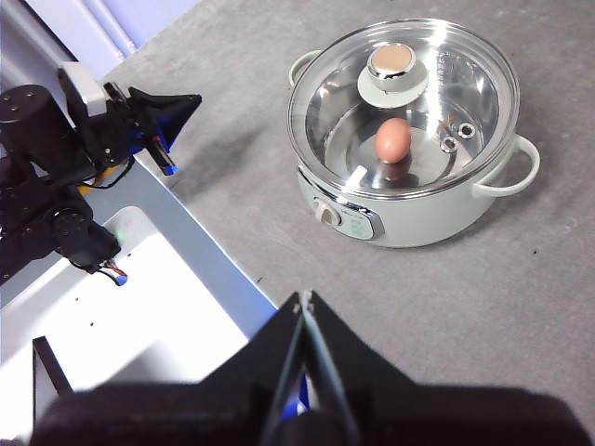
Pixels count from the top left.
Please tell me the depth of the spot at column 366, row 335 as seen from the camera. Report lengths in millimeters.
That's 478 mm.
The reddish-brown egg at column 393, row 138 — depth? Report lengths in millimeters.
Close to 481 mm.
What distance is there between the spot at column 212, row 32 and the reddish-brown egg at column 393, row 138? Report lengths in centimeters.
It's about 49 cm.
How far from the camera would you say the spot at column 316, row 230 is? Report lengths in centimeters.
That's 55 cm.
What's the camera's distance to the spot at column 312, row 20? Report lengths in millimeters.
Approximately 740 mm.
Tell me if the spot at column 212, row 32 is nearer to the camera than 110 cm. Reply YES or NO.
YES
